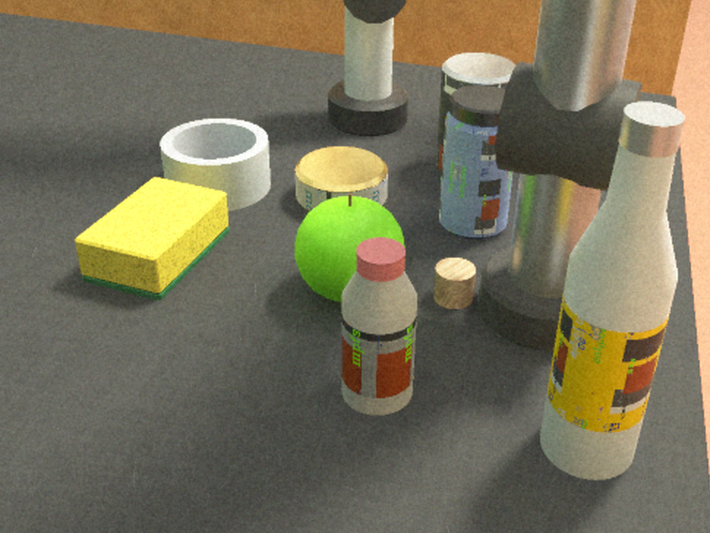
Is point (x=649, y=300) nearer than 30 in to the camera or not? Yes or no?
Yes

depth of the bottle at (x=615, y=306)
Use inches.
17.8 in

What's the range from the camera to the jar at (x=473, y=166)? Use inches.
27.7 in

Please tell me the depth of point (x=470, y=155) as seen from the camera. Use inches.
27.5 in

